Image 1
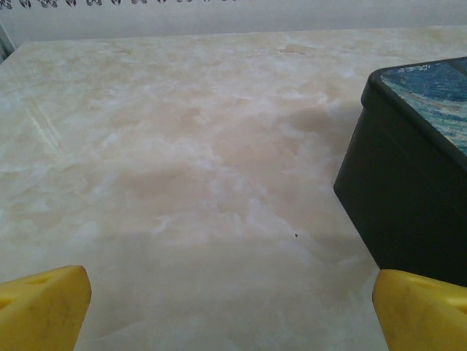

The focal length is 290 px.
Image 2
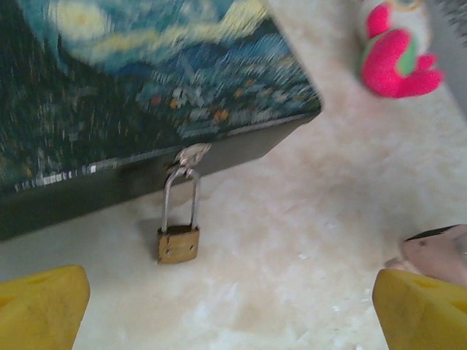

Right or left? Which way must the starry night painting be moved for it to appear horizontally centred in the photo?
right

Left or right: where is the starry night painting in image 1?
right

